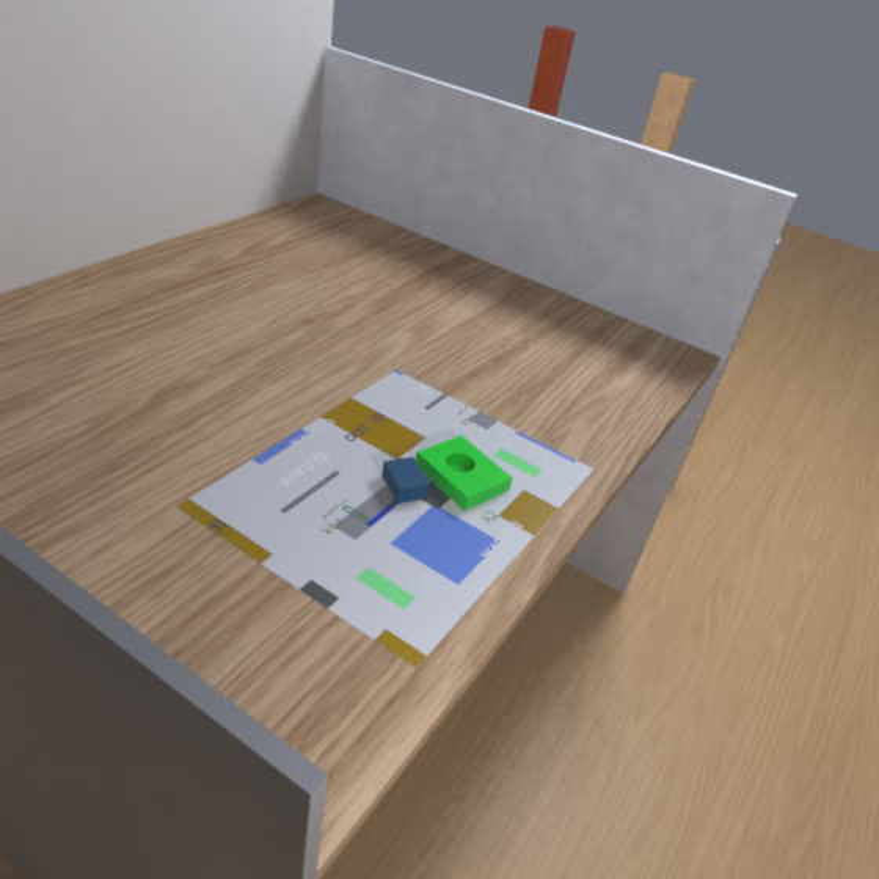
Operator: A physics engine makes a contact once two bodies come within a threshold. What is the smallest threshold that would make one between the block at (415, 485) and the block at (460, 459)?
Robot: 14 millimeters
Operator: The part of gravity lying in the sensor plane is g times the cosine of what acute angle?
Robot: 37 degrees
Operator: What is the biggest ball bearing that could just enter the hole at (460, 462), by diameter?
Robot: 46 millimeters
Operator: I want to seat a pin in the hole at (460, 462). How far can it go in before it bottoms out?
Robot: 16 millimeters
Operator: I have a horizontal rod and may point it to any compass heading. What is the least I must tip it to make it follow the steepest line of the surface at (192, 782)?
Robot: 90 degrees
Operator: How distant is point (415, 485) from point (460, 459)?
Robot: 117 millimeters
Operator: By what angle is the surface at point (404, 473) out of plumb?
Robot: 90 degrees
